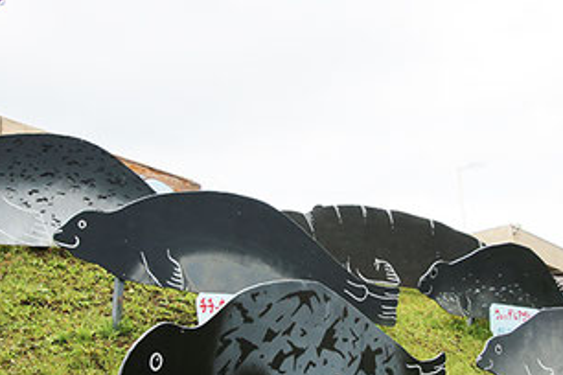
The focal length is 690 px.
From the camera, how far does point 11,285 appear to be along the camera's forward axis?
6457 millimetres

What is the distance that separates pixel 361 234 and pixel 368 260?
310 mm

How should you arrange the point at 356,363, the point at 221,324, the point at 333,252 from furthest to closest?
the point at 333,252, the point at 356,363, the point at 221,324

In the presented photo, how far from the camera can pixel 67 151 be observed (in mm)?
6498

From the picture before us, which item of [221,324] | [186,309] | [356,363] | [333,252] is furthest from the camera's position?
[333,252]

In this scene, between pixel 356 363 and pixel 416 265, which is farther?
pixel 416 265

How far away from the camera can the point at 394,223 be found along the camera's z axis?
819 cm

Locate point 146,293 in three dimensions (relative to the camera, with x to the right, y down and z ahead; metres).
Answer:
(-1.29, 1.02, 6.70)

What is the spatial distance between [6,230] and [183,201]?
1.79m

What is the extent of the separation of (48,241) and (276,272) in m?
2.06

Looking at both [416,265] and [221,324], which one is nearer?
[221,324]

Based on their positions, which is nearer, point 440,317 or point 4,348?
point 4,348

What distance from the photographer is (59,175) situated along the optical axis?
21.2ft

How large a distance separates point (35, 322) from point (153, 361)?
3.01 meters

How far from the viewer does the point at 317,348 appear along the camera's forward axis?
3.93 m

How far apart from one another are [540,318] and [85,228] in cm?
364

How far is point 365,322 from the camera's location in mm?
4312

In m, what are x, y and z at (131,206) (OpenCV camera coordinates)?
(-1.07, 0.14, 5.05)

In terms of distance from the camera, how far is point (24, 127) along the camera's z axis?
10087 millimetres

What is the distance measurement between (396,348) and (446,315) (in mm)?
3383

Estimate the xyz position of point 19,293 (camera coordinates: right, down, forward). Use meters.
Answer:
(-2.32, 0.95, 6.28)

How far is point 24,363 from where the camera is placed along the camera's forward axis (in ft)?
16.1

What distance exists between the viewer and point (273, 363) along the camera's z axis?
3.69 metres
